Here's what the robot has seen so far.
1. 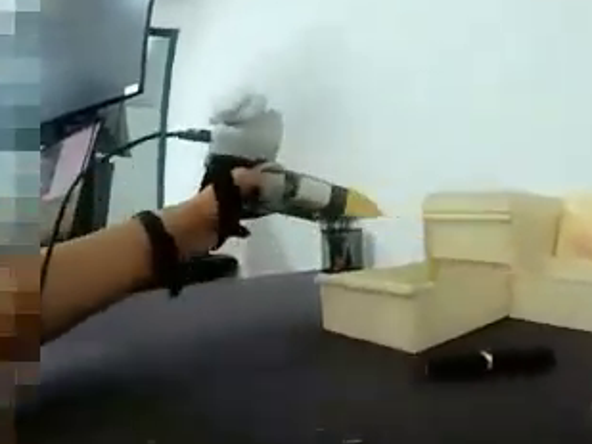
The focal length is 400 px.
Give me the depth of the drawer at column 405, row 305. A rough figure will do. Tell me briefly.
Looks like 12 inches.
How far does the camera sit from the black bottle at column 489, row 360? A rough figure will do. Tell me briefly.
Roughly 10 inches from the viewpoint.
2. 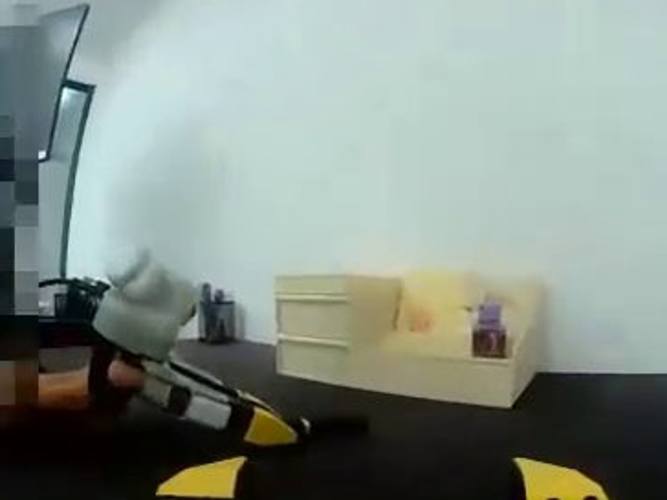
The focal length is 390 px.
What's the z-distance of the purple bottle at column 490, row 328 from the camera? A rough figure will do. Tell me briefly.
Maybe 16 inches.
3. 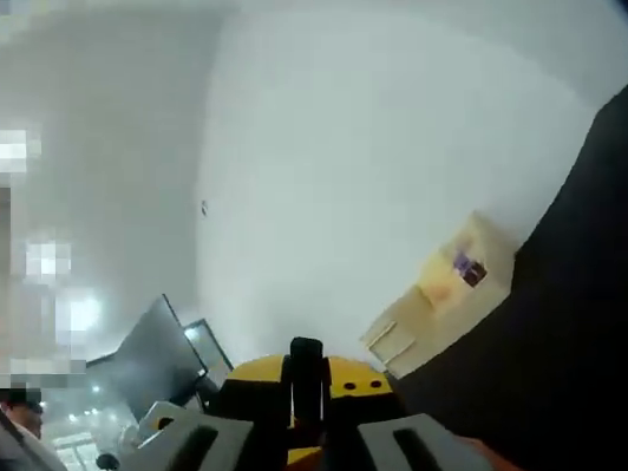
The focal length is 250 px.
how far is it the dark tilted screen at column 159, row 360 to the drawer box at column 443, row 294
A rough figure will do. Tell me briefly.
Best guess: 39 inches.
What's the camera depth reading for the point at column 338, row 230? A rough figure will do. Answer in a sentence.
Its depth is about 32 inches.
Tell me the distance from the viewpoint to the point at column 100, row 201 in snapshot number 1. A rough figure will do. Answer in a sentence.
The point at column 100, row 201 in snapshot number 1 sits about 49 inches away.
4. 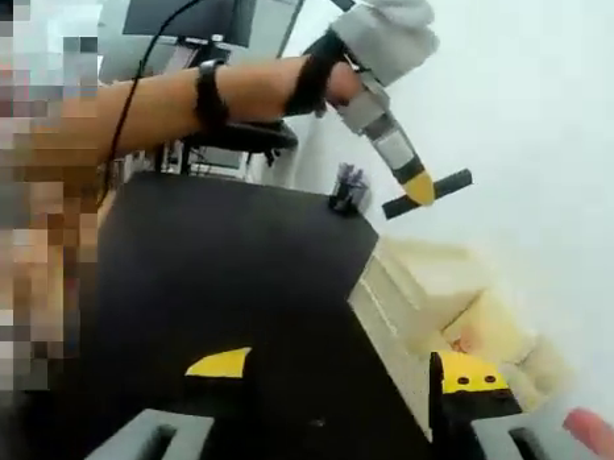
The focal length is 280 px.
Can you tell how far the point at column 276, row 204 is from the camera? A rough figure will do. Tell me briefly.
29 inches, roughly.
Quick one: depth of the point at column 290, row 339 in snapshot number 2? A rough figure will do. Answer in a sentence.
The depth is 22 inches.
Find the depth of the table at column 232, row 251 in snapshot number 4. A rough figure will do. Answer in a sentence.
It's about 21 inches away.
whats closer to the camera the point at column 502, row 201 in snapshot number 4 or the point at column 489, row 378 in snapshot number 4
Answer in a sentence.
I'd say the point at column 489, row 378 in snapshot number 4.
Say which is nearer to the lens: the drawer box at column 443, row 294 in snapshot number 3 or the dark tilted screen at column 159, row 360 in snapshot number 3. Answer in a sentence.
The drawer box is closer.
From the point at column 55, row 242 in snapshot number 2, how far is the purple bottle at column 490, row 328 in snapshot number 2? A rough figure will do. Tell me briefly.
Roughly 106 inches in a straight line.
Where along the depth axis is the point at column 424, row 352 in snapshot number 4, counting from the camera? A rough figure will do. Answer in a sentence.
That's 15 inches.
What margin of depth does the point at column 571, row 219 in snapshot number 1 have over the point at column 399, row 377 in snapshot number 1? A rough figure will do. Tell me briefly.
Approximately 7 inches.
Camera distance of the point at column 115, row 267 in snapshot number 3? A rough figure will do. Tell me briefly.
65 inches or so.
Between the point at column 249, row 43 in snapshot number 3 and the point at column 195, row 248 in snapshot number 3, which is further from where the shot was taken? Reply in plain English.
The point at column 195, row 248 in snapshot number 3, by depth.
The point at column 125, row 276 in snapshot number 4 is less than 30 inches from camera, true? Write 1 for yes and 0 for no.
1
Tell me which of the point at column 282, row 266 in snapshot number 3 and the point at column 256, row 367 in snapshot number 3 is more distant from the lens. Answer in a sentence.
The point at column 282, row 266 in snapshot number 3 is further away.
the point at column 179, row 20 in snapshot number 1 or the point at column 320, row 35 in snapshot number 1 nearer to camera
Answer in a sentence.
Pretty sure it's the point at column 320, row 35 in snapshot number 1.
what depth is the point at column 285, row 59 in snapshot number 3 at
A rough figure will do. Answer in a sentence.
It's roughly 31 inches from the lens.
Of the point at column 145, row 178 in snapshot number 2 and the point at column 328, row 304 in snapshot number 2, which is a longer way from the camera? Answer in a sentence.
The point at column 145, row 178 in snapshot number 2 sits farther back.
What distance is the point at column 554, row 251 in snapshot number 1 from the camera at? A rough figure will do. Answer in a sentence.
I'd estimate 18 inches.
